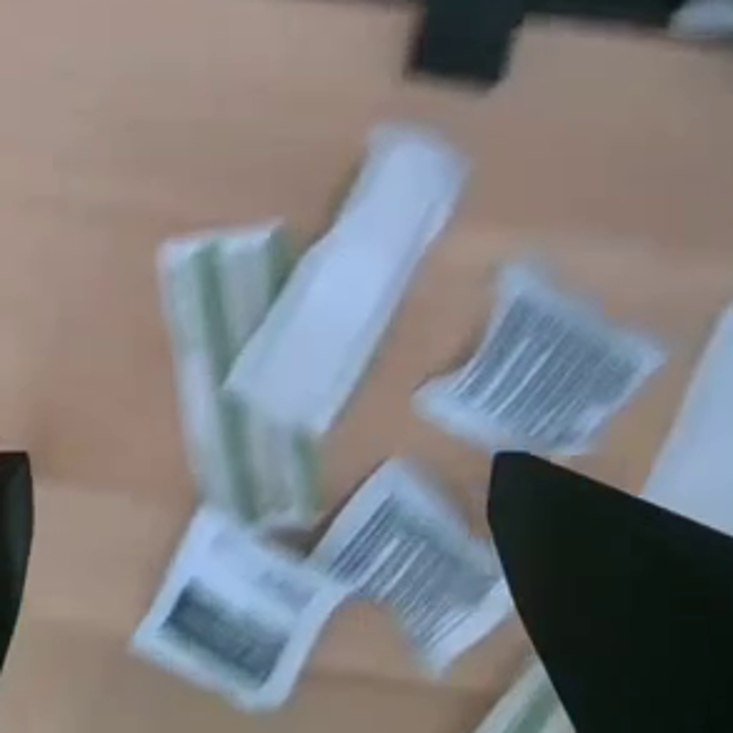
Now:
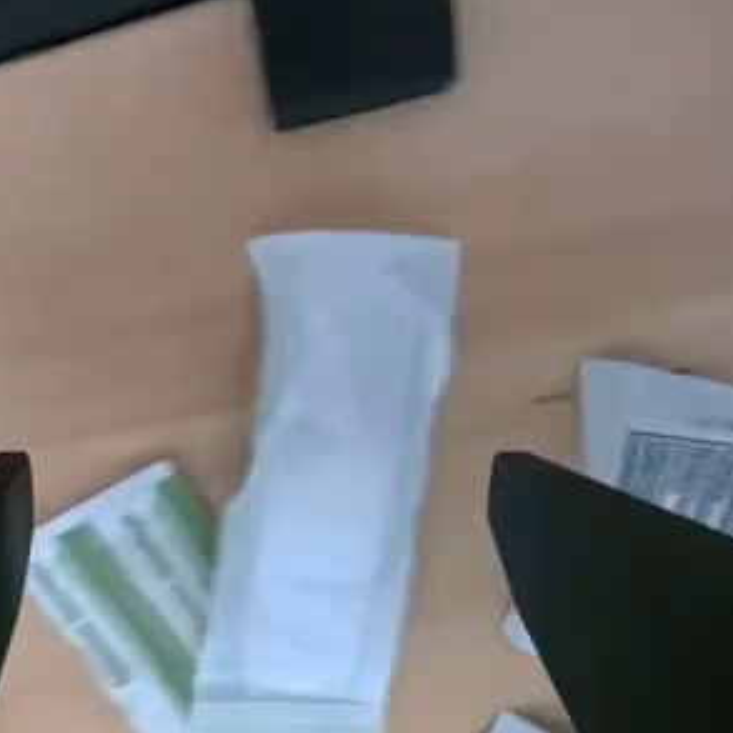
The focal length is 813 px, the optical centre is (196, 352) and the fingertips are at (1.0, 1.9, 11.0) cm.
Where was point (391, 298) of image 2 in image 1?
[428, 179]
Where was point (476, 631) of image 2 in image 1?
[398, 397]
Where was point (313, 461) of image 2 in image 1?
[353, 252]
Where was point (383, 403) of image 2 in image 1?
[400, 235]
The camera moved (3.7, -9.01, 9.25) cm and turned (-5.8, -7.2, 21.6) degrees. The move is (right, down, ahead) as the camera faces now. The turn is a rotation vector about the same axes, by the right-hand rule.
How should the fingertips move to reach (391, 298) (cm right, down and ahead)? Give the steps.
In image 1: (428, 179)
Lens distortion: small
Without the rotation = (428, 179) rotated by (5.8, 7.2, -21.6) degrees = (447, -16)
Disparity in y = -16 - 298 = -314 px
Pixels from centre = -16 - 352 = -368 px
Depth = (focal length × move down - pixels from centre × move ahead) / disparity = (813 × (-9.01) - (-368) × 9.25) / (-314) = (-7325.13 - (-3404)) / (-314) = -3921.13 / (-314) = 12.5 cm
Right of the camera = (x - centre x) × depth / focal length = (391 - 196) × 12.5 / 813 = 3.0 cm
Down from the camera = (y - centre y) × depth / focal length = (298 - 352) × 12.5 / 813 = -0.8 cm
Offset = (right, down, depth) - fingertips = (3.0, -0.8, 12.5) - (1.0, 1.9, 11.0) = (2.0, -2.7, 1.5) cm
Between the fingers? no
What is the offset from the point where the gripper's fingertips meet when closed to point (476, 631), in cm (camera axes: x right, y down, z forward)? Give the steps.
In image 1: (398, 397)
Lens distortion: small
Without the rotation = (398, 397) rotated by (5.8, 7.2, -21.6) degrees = (496, 216)
Disparity in y = 216 - 631 = -415 px
Pixels from centre = 216 - 352 = -136 px
Depth = (focal length × move down - pixels from centre × move ahead) / disparity = (813 × (-9.01) - (-136) × 9.25) / (-415) = (-7325.13 - (-1258)) / (-415) = -6067.13 / (-415) = 14.6 cm
Right of the camera = (x - centre x) × depth / focal length = (476 - 196) × 14.6 / 813 = 5.0 cm
Down from the camera = (y - centre y) × depth / focal length = (631 - 352) × 14.6 / 813 = 5.0 cm
Offset = (right, down, depth) - fingertips = (5.0, 5.0, 14.6) - (1.0, 1.9, 11.0) = (4.0, 3.1, 3.6) cm
Between the fingers? no
